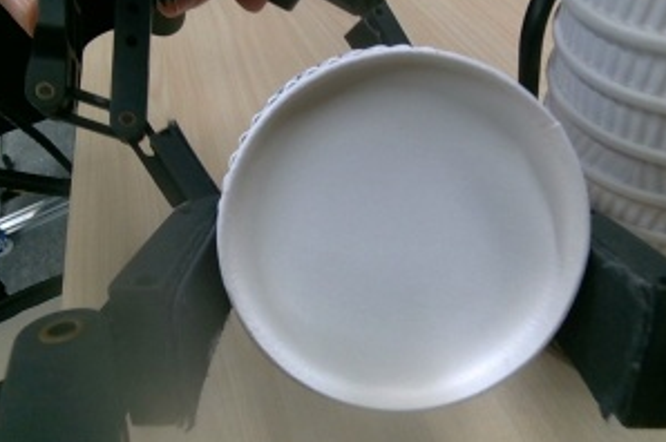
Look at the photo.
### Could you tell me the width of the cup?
59 millimeters

